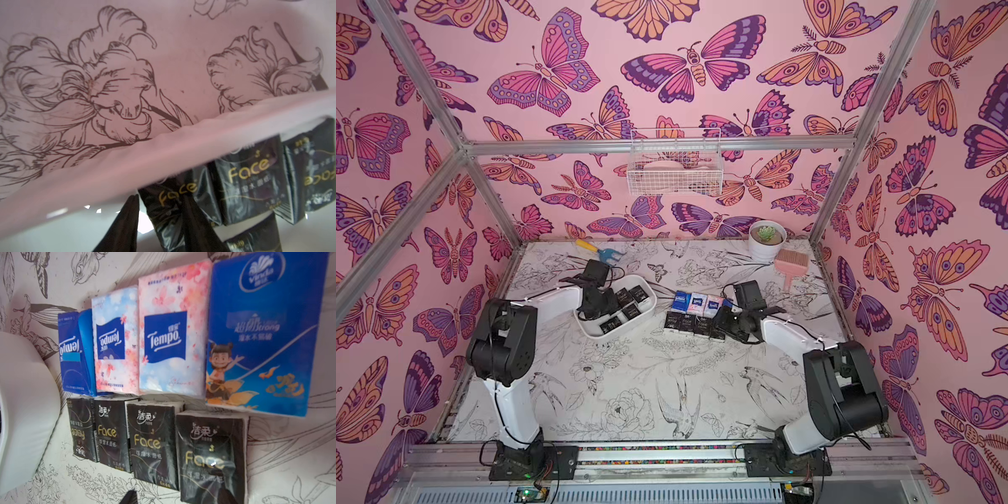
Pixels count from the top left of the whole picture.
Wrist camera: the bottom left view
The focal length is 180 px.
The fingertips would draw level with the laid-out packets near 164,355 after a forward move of 55 mm.
